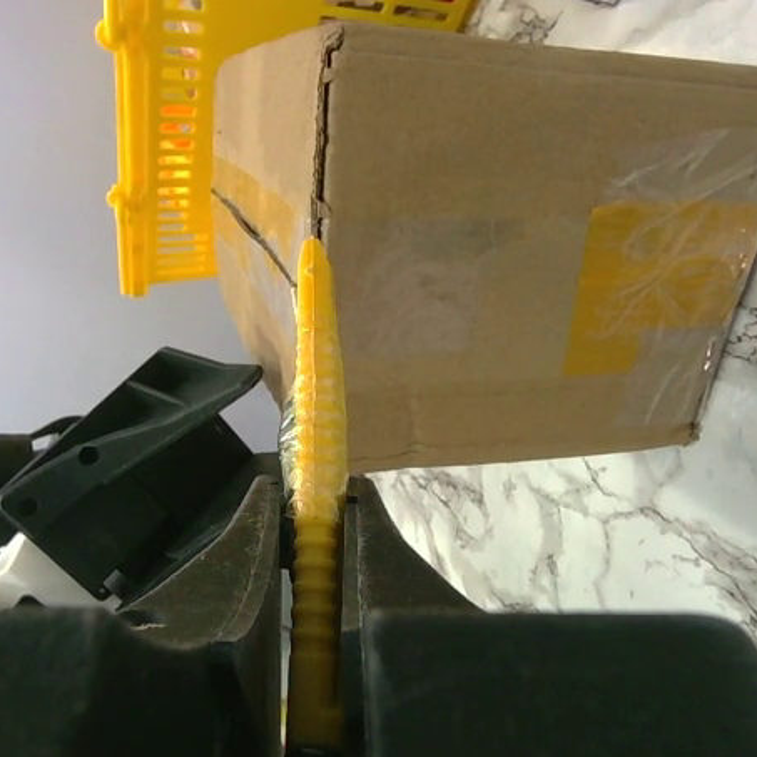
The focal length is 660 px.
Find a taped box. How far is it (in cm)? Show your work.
Location: (538, 218)
Edge pixels: (473, 464), (516, 45)
Apparent size = sqrt((516 - 473)^2 + (464 - 45)^2) = 421 px
Real size: about 14.1 cm
Depth = focal length * real size / apparent size = 660 * 14.1 / 421 = 22.1 cm
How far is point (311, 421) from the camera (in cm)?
13.4
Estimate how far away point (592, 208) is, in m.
0.219
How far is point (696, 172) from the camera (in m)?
0.225
